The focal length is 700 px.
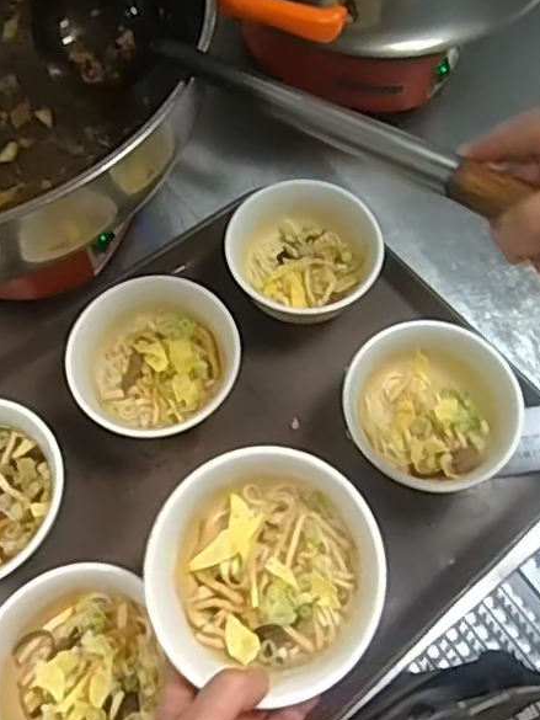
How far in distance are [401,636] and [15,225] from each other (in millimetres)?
416

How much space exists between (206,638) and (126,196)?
32.1 cm

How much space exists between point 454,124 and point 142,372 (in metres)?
0.491

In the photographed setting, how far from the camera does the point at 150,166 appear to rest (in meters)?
0.548

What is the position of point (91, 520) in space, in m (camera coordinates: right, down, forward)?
(-0.137, 0.120, 0.561)

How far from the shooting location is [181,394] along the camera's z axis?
56.0 centimetres

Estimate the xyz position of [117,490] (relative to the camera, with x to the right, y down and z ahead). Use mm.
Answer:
(-119, 99, 568)

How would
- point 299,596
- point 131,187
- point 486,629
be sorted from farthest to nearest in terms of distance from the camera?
point 486,629, point 131,187, point 299,596

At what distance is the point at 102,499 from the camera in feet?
1.851

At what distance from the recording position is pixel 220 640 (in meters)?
0.423

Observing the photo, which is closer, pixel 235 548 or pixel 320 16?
pixel 235 548

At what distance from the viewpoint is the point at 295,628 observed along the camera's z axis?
43.0cm

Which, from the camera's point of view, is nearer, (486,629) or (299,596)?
(299,596)

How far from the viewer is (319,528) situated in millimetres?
438

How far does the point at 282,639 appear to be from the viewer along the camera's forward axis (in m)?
0.428

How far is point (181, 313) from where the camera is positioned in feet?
1.876

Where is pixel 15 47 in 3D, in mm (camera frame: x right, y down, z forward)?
(-216, -266, 572)

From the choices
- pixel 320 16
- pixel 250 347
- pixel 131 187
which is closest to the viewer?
pixel 320 16

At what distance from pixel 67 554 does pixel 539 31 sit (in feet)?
2.415

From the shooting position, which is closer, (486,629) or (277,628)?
(277,628)

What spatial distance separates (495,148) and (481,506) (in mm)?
350

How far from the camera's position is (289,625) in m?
0.427

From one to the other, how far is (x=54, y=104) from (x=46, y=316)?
30.9 centimetres
